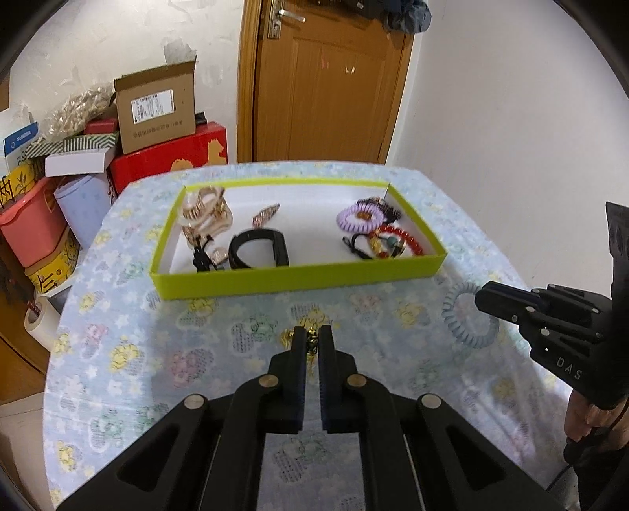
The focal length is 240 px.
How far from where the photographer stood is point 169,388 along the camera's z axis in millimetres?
134

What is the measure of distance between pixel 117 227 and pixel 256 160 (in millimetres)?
787

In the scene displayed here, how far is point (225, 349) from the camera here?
16.4 cm

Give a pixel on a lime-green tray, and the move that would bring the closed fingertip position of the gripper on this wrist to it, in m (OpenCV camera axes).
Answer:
[299, 277], offset (-0.009, -0.029, 0.065)

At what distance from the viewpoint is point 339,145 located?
43.31 inches

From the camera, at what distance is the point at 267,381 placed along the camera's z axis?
7.8 cm

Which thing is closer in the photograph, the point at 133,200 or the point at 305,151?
the point at 133,200

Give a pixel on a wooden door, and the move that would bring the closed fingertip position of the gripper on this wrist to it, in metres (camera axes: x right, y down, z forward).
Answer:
(326, 79), offset (0.067, -0.847, 0.663)

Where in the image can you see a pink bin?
(28,232)

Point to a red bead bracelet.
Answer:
(409, 240)

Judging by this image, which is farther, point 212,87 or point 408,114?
point 408,114

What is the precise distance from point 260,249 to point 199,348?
0.380ft

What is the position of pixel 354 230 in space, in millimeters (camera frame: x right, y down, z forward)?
(49, -45, 267)

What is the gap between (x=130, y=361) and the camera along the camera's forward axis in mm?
140

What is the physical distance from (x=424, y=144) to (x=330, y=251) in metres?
1.30

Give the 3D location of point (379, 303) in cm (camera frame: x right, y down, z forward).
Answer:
(6.1, 3.0, 20.9)

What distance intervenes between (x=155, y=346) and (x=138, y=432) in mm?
71

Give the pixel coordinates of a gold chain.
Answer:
[313,340]

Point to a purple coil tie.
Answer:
[360,220]

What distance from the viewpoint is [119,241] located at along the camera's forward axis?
22.8 cm

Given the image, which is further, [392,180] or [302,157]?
[302,157]

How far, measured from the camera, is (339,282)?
0.691 feet

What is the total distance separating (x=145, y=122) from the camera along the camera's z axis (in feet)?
1.57
